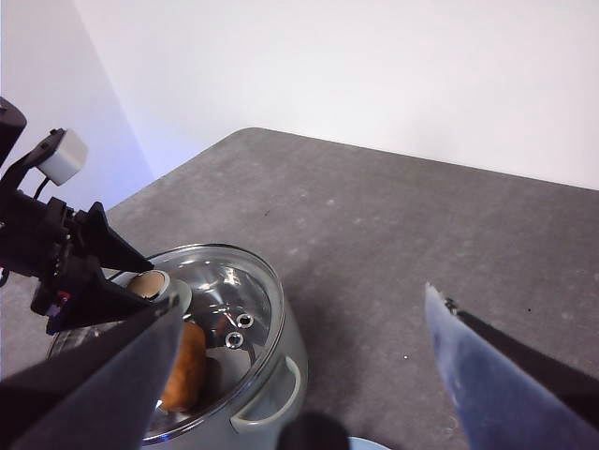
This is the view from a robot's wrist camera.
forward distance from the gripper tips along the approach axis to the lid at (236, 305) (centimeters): 33
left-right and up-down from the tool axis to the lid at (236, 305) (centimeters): left 8 / down 20
